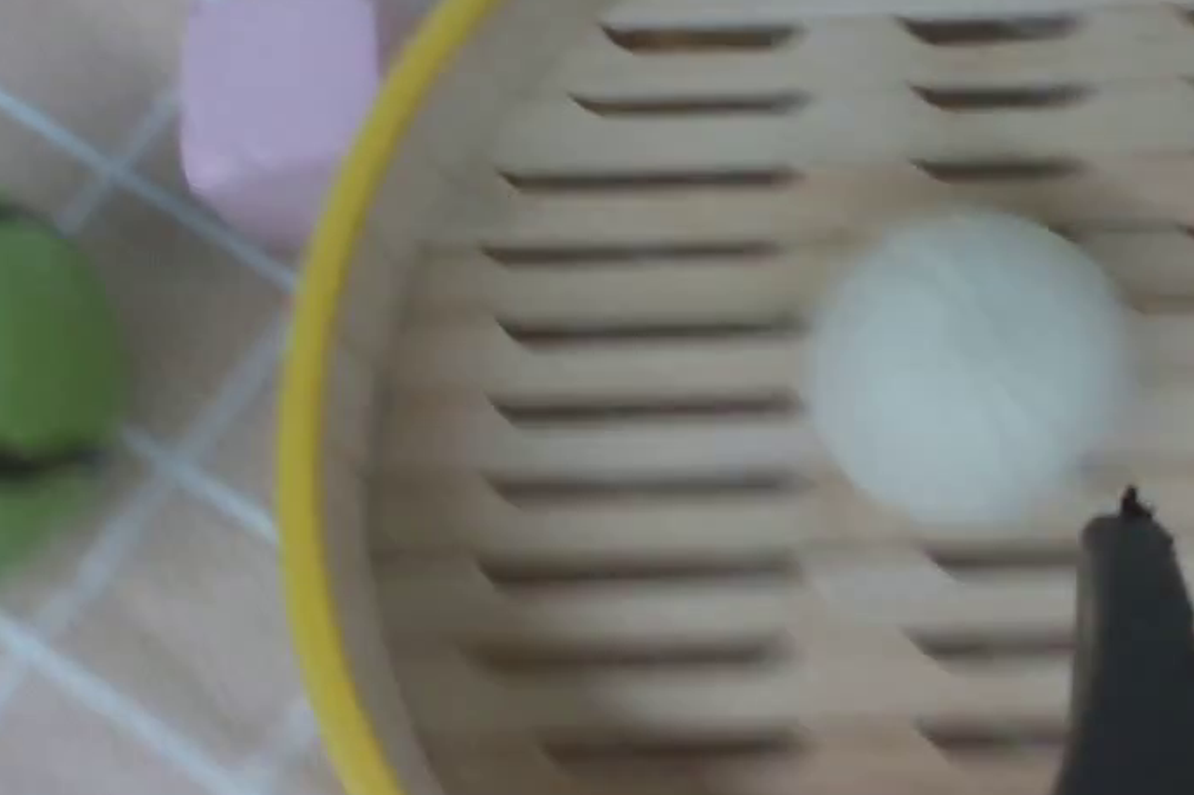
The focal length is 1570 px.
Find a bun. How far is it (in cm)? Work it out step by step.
Location: (967, 366)
Edge pixels: (803, 368), (1137, 368)
Size in pixels = 1137 − 803 = 334 px
Actual size ≈ 5.1 cm
Distance = focal length × actual size / size in pixels = 1570 × 5.1 / 334 = 24.0 cm
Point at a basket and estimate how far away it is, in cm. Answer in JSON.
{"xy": [347, 295], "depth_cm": 23.5}
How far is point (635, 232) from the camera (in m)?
0.27
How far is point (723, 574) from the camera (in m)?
0.26
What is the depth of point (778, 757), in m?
0.25
